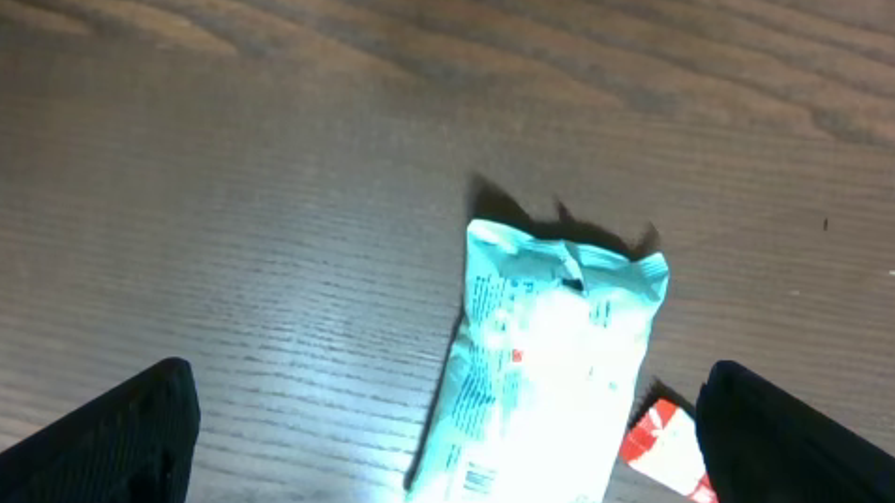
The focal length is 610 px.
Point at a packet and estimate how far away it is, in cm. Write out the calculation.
Location: (561, 301)
Edge pixels: (446, 364), (631, 406)
Size in the image = sqrt((631 - 446)**2 + (406 - 364)**2) = 190 px
Real size ~ 7.6 cm
Depth = focal length * real size / size in the image = 610 * 7.6 / 190 = 24.4 cm
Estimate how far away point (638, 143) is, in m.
0.26
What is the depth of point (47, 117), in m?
0.25
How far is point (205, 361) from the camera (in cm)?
26.0
